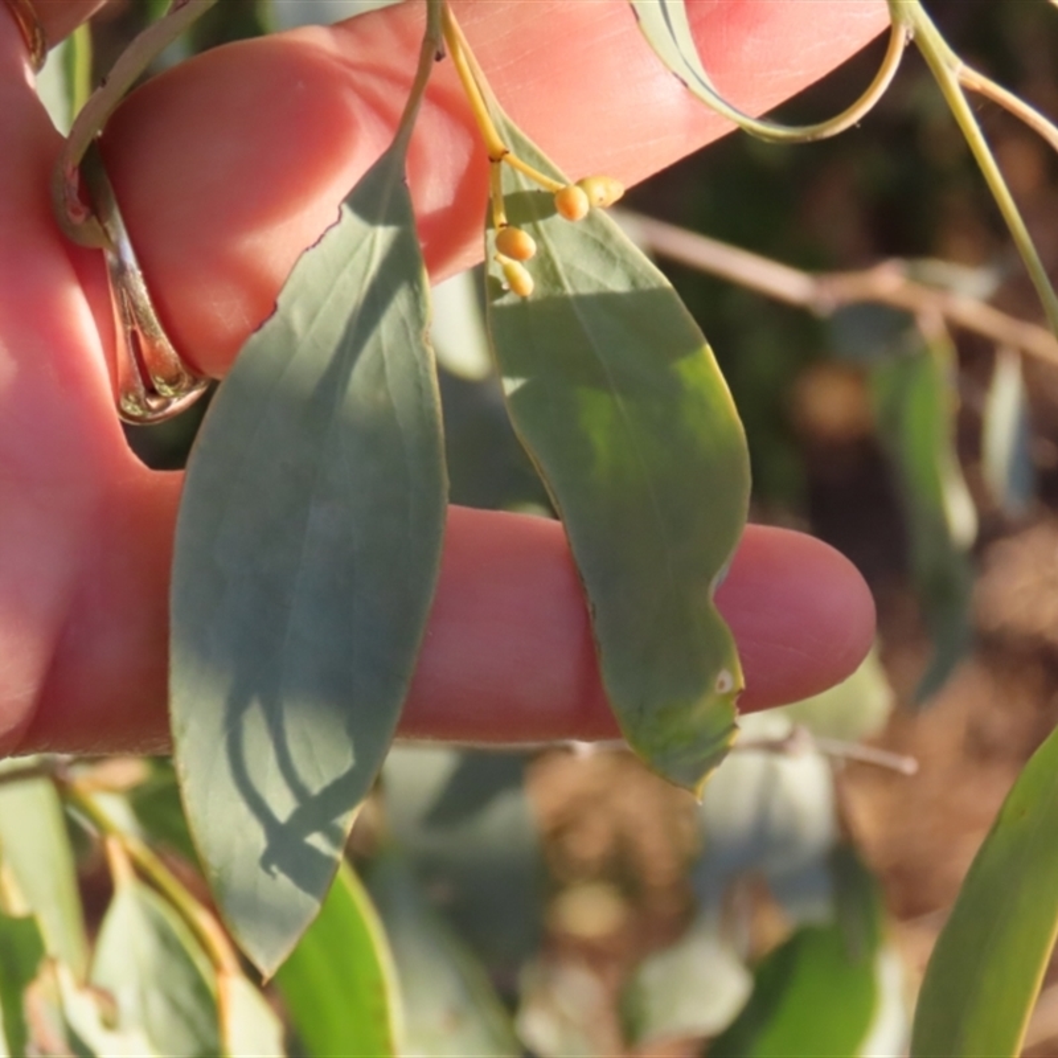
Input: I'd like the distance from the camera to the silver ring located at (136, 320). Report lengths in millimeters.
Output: About 162 mm.
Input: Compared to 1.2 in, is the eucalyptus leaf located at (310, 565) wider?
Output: No.
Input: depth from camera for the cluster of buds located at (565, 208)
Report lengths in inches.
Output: About 5.5 in.
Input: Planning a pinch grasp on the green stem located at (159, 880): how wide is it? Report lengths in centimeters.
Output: About 0.2 cm.
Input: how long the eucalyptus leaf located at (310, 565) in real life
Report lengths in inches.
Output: About 2.0 in.
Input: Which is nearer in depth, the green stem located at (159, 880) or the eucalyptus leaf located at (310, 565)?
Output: The eucalyptus leaf.
